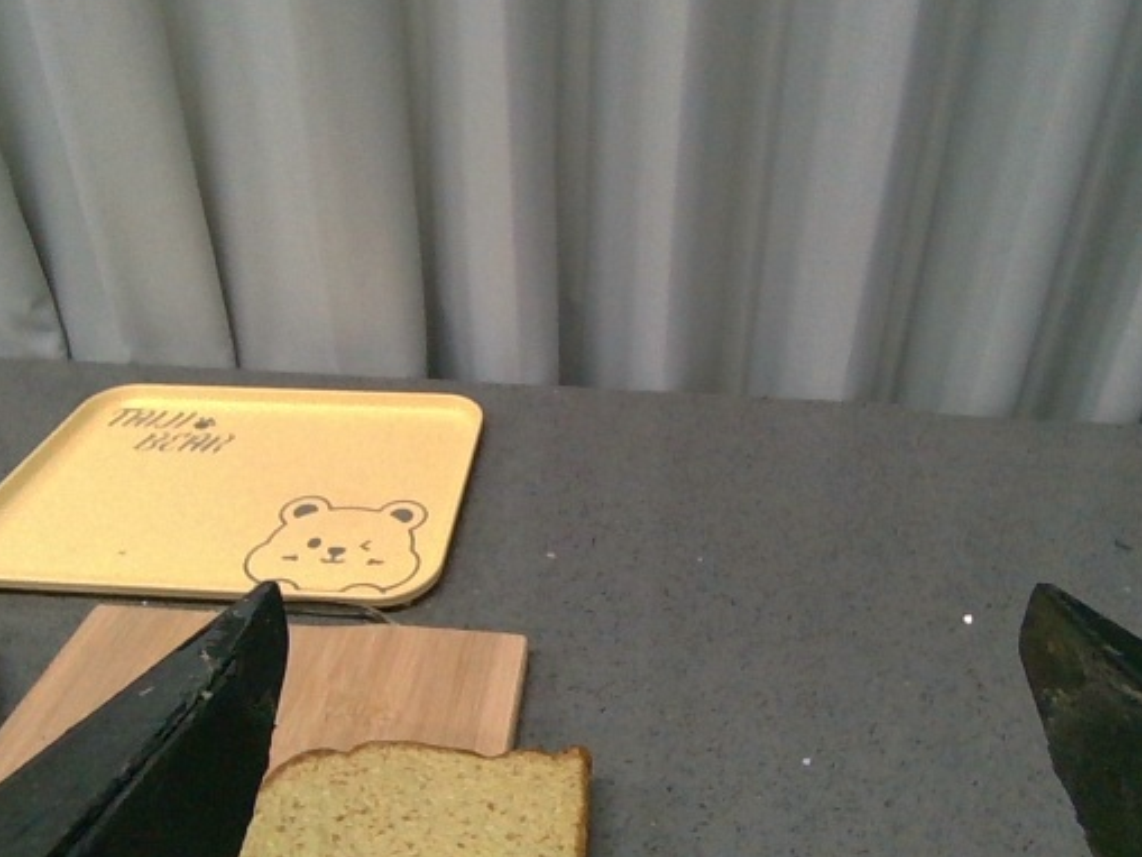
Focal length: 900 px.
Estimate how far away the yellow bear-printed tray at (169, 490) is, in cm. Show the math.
True size ~ 31.1 cm
Edges: (1, 482), (461, 501)
Size in the image = sqrt((461 - 1)**2 + (501 - 482)**2) = 460 px
Distance = focal length * true size / size in the image = 900 * 31.1 / 460 = 60.8 cm
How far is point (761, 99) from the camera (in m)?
0.652
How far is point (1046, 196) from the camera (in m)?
0.625
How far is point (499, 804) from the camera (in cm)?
36.7
